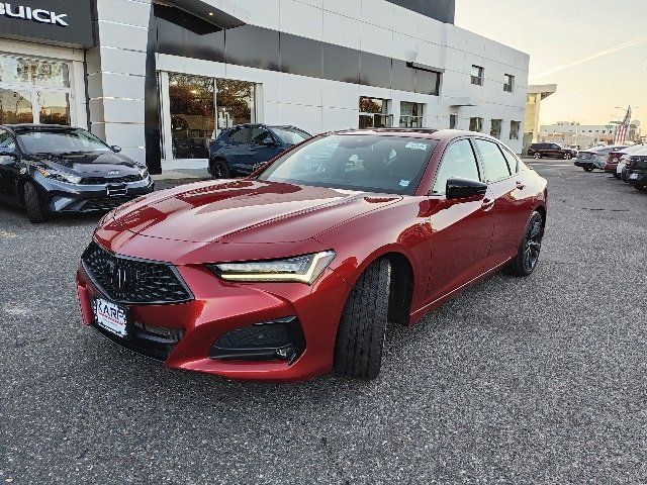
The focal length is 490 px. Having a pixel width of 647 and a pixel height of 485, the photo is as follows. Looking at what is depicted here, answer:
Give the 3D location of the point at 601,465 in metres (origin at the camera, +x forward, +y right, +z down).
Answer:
(2.05, 1.17, 0.94)

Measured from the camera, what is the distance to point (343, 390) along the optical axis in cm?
260

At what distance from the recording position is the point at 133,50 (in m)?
13.4

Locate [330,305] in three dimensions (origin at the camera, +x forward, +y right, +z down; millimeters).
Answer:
(2303, 31, 298)

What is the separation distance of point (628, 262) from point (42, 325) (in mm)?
5807

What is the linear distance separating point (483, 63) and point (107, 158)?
3036cm

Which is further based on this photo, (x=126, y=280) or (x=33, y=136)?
(x=33, y=136)

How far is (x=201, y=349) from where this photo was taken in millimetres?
2188

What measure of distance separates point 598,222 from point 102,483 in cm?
866

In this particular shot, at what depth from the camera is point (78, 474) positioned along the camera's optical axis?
193 centimetres

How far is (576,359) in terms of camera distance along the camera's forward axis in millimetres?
3049

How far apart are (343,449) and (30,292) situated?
3.16 meters

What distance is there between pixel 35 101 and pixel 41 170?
27.1 feet

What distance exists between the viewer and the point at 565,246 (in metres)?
6.35

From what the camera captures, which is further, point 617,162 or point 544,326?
point 617,162

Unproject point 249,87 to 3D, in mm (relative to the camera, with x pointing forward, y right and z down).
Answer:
(18281, -2786, -5819)

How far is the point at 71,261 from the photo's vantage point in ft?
16.4

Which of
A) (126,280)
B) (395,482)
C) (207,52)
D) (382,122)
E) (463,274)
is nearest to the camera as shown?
(395,482)

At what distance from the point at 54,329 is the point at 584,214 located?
920cm

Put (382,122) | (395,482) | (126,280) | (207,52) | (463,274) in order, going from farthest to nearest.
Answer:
(382,122), (207,52), (463,274), (126,280), (395,482)

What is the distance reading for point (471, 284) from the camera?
3.68 metres

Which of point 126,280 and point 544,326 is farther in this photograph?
point 544,326

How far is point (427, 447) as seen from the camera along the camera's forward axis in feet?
7.09
